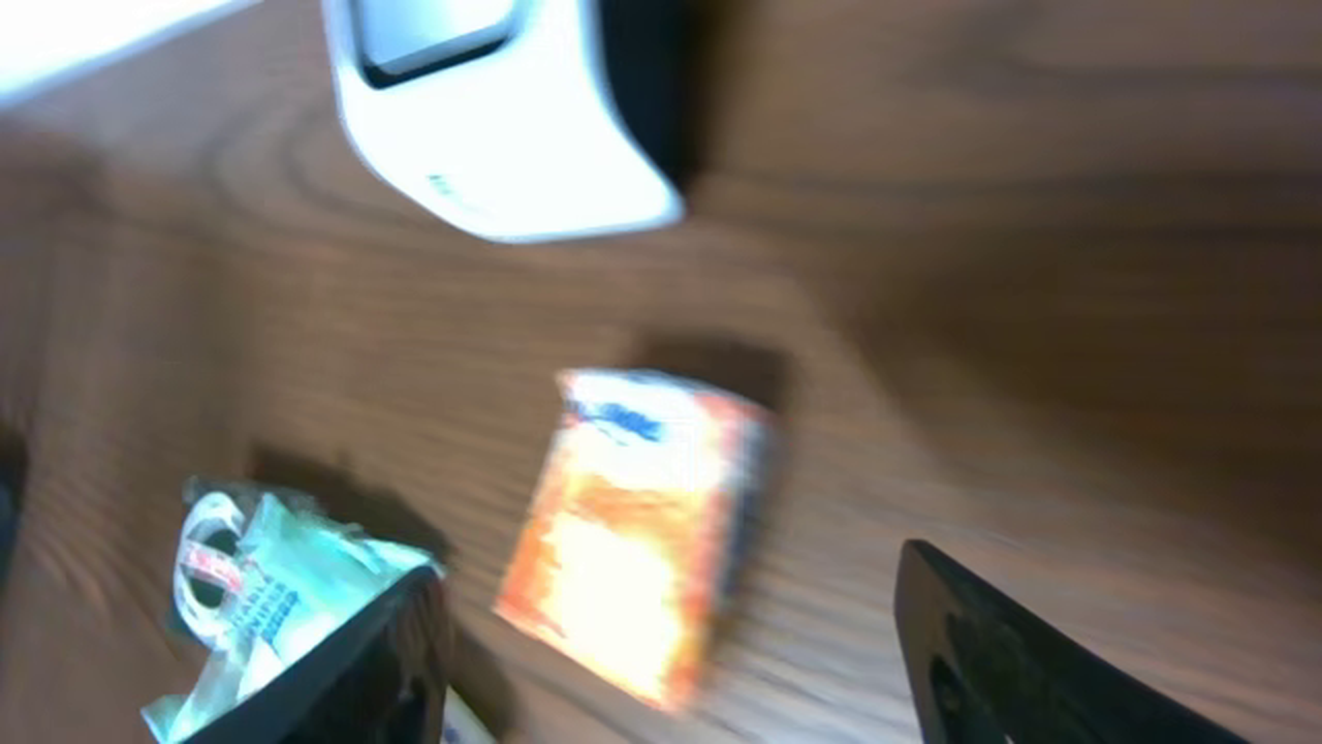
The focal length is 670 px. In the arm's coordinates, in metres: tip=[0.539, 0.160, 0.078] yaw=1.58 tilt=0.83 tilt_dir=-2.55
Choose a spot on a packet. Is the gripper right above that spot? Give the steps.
Packet: pixel (626, 554)
Going straight down, the gripper lands at: (829, 581)
Offset right in the picture ≈ -0.038 m
Offset up in the picture ≈ 0.006 m
Picture right, in the arm's axes = (cos(yaw), sin(yaw)) = (cos(1.58), sin(1.58)) = (-0.009, 1.000)
Picture up, in the arm's axes = (-sin(yaw), cos(yaw)) = (-1.000, -0.009)
Move = offset right × picture right + offset up × picture up = -0.038 × (-0.009, 1.000) + 0.006 × (-1.000, -0.009) = (-0.006, -0.038) m
New position = tip + move = (0.539, 0.160) + (-0.006, -0.038) = (0.533, 0.122) m
Length of the move = √((-0.006)² + (-0.038)²) = 0.038 m
Lined up (within 0.02 m)? 0.038 ≥ 0.02, so no
